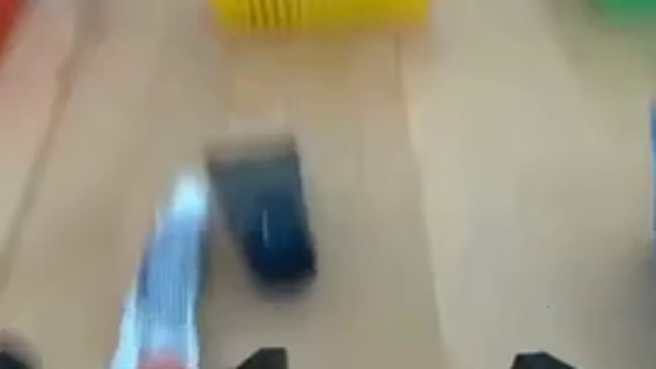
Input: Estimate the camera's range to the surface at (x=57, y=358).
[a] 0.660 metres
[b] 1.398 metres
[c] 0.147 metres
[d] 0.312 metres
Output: [d]
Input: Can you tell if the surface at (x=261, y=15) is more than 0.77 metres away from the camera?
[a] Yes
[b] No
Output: [b]
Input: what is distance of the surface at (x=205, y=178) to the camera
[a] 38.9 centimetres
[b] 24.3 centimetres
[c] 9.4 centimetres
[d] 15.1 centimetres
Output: [a]
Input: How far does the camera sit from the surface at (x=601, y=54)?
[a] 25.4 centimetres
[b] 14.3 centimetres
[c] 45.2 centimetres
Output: [c]
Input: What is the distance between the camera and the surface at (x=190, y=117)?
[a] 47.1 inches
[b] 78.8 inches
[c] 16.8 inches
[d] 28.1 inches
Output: [c]
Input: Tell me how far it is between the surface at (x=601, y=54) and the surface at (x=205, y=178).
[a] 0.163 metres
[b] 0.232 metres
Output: [b]
